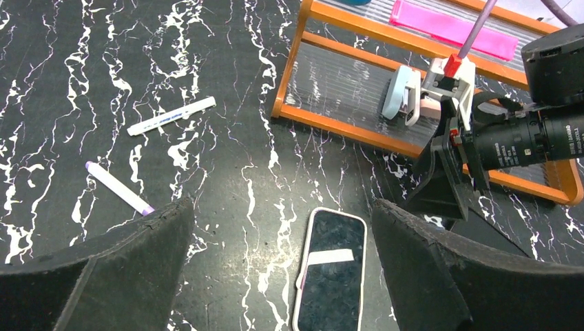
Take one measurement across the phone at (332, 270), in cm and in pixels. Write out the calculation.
Real size: about 7.8 cm
Edges: (300, 268), (363, 273)
Size in the image = sqrt((363 - 300)^2 + (273 - 268)^2) = 63 px
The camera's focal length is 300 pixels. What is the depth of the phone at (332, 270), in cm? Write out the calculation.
Depth = focal length * real size / size in the image = 300 * 7.8 / 63 = 37.1 cm
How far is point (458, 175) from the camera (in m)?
0.304
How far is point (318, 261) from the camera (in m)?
0.355
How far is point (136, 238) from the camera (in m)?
0.093
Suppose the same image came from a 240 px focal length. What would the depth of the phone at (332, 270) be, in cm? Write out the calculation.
Depth = focal length * real size / size in the image = 240 * 7.8 / 63 = 29.7 cm
